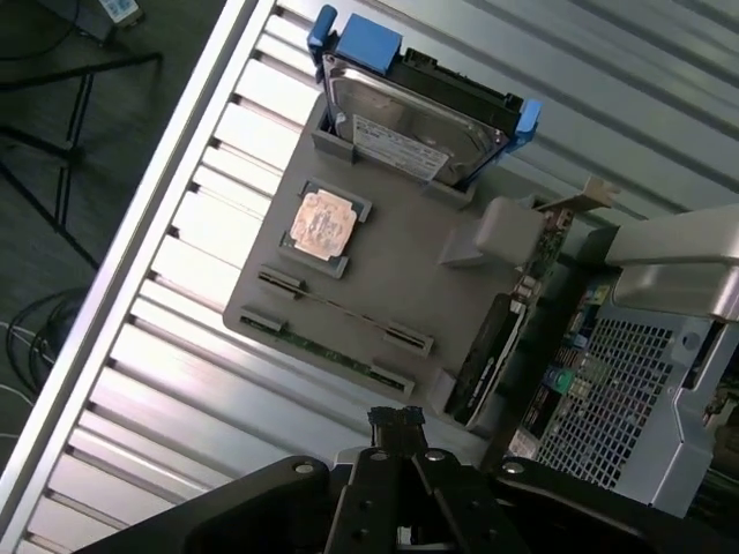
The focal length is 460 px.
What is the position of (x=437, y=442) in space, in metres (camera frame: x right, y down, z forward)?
(0.057, 0.132, 0.375)

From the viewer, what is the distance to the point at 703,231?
0.235 metres

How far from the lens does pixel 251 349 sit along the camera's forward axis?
14.70 inches

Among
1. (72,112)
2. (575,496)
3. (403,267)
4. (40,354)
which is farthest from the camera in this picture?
(40,354)

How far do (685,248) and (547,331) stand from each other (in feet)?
0.456

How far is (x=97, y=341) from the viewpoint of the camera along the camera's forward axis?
371 millimetres

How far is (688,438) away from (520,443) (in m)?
0.149

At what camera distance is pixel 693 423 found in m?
0.219

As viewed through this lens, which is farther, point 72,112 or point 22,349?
point 22,349

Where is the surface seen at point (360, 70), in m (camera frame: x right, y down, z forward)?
(-0.004, -0.103, 0.219)

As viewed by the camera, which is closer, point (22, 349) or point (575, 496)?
point (575, 496)

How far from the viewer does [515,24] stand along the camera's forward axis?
37.5 centimetres

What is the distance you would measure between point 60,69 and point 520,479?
1.520m

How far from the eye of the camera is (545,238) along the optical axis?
12.63 inches

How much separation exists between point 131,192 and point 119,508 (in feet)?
3.361

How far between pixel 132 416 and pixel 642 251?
1.309ft

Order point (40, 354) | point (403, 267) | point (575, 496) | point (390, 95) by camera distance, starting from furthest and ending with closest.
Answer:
point (40, 354) → point (403, 267) → point (390, 95) → point (575, 496)

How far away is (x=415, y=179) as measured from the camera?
0.353 metres

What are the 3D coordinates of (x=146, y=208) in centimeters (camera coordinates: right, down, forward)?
(-18.2, -6.1, 37.0)

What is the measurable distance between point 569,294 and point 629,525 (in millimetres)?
305

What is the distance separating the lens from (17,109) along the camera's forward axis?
3.884 feet

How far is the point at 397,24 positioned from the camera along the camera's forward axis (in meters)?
0.374

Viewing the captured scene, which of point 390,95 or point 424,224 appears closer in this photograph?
point 390,95
